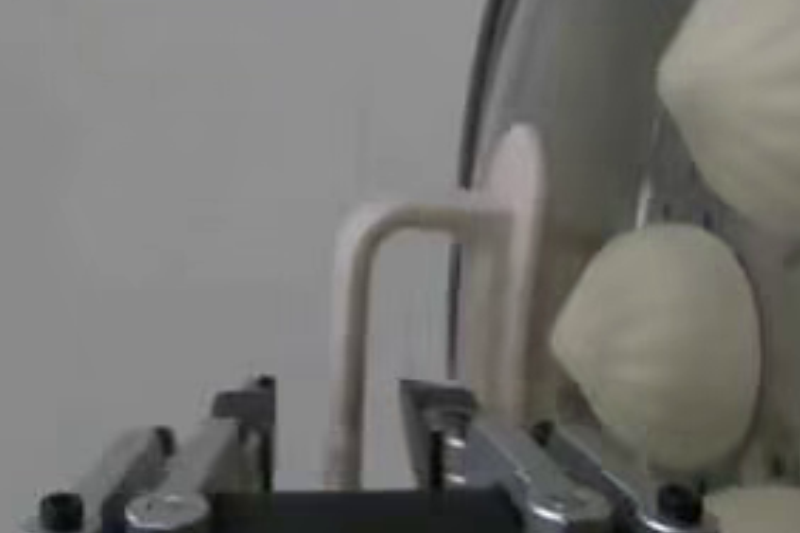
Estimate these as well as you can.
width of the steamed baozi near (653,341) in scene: 58 mm
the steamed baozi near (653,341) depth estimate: 279 mm
